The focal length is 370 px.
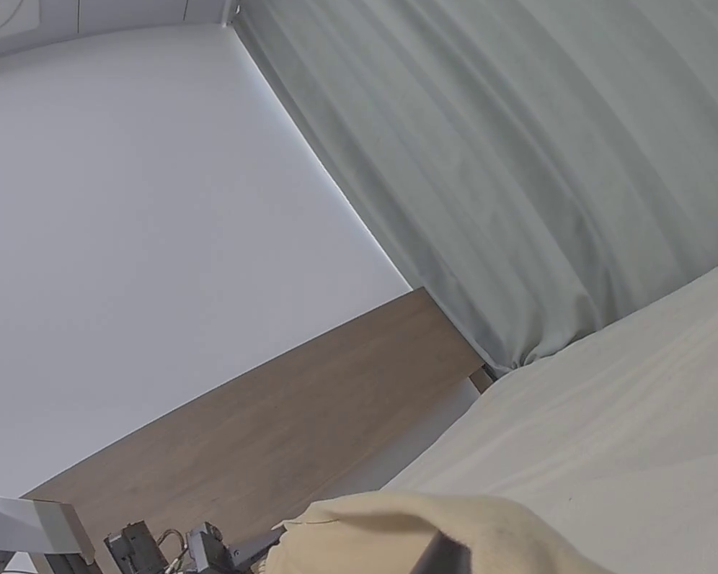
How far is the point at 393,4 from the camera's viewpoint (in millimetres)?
1133

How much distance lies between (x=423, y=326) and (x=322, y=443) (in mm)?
555

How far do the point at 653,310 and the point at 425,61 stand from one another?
1.00 m

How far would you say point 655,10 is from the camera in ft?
1.77

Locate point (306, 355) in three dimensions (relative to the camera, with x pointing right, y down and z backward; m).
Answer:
(-0.166, 0.208, -1.185)

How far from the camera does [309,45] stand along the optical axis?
1542 millimetres

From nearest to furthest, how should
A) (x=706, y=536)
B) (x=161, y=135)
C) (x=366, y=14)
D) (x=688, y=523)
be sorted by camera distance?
(x=706, y=536), (x=688, y=523), (x=366, y=14), (x=161, y=135)

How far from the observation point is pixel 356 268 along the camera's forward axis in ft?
4.99

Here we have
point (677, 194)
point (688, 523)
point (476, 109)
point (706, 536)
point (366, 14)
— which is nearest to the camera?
point (706, 536)

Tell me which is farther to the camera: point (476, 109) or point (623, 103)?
point (476, 109)

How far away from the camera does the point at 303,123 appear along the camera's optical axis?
5.674 ft

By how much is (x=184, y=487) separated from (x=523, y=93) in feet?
4.43

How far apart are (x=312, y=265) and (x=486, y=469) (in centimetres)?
106.4

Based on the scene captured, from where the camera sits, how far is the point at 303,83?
1649 millimetres

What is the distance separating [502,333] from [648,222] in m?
0.64

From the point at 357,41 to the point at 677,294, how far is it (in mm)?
1397

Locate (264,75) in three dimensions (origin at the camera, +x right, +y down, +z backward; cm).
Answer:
(-55.2, -109.5, -190.2)

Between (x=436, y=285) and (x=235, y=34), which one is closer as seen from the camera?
(x=436, y=285)

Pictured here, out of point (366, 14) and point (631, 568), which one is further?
point (366, 14)

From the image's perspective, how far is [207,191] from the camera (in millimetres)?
1491

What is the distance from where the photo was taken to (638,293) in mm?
797

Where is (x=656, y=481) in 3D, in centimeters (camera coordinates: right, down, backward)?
(23.8, 16.7, -22.0)

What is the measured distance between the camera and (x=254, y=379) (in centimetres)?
110.0
